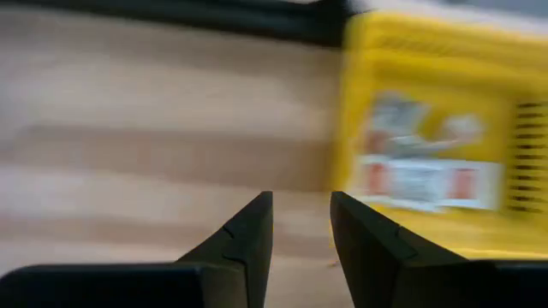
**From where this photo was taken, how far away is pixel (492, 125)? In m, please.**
Around 0.195 meters

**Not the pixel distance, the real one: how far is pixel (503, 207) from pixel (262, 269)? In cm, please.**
Around 20.5 centimeters

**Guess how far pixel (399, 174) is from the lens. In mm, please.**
Around 187 millimeters

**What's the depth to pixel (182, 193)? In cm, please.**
Around 17.6 centimeters

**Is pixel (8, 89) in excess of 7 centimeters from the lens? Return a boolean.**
True

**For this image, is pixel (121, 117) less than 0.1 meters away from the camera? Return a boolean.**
False

